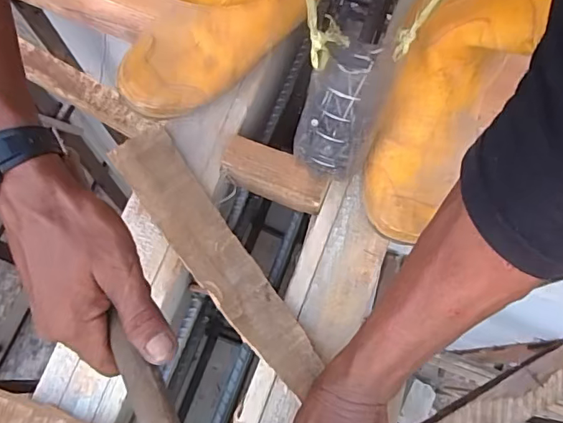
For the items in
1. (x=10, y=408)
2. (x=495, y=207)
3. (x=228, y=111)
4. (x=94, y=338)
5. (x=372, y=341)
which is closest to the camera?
(x=495, y=207)

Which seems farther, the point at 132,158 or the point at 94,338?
the point at 132,158

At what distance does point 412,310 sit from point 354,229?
0.160 metres

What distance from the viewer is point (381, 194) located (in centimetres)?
43.1

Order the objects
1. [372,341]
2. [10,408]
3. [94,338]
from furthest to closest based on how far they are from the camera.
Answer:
[10,408]
[372,341]
[94,338]

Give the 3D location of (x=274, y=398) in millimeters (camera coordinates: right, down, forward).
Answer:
(-6, 158, 415)

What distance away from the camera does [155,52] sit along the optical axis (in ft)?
1.519

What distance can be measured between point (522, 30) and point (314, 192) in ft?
0.674

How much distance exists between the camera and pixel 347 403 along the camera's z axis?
1.133 feet

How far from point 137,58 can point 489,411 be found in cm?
68.7

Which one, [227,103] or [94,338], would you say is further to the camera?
[227,103]

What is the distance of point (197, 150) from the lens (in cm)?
48.0

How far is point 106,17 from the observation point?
958 millimetres

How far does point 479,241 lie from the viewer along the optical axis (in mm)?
271

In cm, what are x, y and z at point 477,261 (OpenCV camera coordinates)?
(11.0, 2.8, 27.5)

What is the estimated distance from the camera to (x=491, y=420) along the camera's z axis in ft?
2.410

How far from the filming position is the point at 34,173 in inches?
11.30

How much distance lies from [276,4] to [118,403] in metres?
0.371

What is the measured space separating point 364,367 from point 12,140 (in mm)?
261

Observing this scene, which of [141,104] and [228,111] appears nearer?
[141,104]

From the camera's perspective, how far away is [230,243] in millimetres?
433

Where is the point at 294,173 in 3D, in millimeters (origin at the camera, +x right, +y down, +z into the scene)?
(12, -35, 450)

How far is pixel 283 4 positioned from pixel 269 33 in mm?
28
